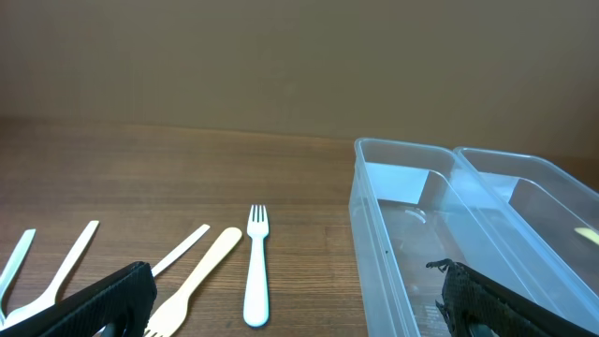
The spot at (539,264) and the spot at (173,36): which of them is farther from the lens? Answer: That would be the spot at (173,36).
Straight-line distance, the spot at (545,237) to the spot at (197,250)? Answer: My estimate is 43.9 cm.
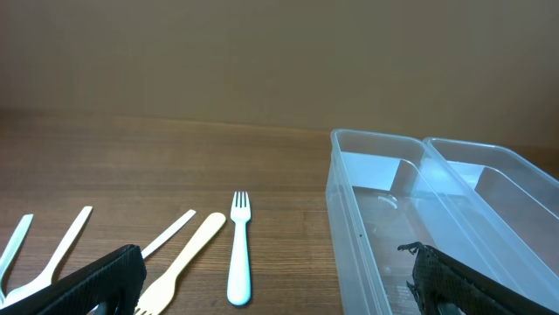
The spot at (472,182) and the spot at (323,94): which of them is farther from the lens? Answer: That would be the spot at (323,94).
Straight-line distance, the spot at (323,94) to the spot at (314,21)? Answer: My estimate is 14.3 cm.
